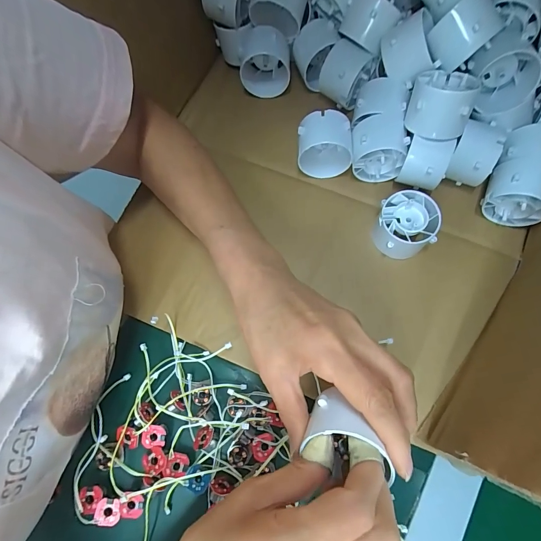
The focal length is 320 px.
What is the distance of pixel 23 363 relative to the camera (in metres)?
0.169

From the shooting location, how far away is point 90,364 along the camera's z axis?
0.741 ft

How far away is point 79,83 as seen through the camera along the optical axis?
20.5 centimetres

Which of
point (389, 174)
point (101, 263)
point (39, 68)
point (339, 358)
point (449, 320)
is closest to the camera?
point (339, 358)

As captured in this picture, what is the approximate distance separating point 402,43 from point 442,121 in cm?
7.1

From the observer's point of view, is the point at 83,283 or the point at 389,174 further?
the point at 389,174

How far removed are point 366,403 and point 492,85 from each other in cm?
30.3

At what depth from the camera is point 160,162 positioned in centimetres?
26.0

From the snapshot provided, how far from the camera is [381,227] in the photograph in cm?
26.9

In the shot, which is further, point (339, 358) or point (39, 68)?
point (39, 68)

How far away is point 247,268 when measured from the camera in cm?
21.2

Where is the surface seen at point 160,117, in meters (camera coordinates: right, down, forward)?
(-0.089, -0.125, 0.280)

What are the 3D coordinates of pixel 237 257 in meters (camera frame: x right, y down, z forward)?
(-0.021, -0.008, 0.218)

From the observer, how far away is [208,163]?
0.874 feet

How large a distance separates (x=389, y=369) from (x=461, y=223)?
7.56 inches

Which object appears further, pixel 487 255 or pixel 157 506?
pixel 487 255

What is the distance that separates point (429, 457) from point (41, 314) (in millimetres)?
291

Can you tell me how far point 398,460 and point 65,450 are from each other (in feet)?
0.698

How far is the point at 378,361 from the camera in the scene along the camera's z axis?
0.551ft

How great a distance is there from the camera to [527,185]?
248 millimetres

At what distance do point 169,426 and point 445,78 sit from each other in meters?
0.364

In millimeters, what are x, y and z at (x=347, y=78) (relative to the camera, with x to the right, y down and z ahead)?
(70, -170, 296)

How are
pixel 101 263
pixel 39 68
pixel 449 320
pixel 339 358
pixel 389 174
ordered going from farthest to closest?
pixel 389 174, pixel 449 320, pixel 101 263, pixel 39 68, pixel 339 358
